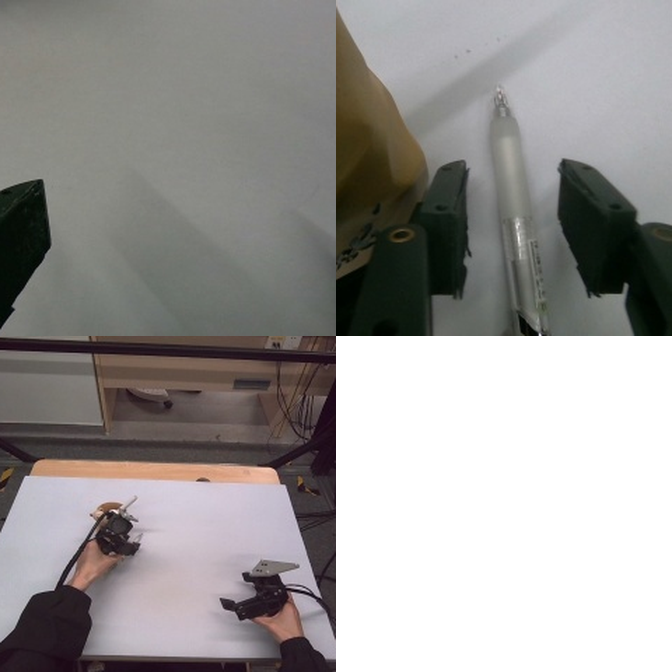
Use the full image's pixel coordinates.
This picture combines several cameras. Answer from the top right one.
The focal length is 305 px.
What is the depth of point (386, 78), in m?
0.13
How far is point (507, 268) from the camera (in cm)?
11.0
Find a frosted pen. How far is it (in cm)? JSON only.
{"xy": [517, 210], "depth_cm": 10.9}
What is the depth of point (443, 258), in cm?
7.2
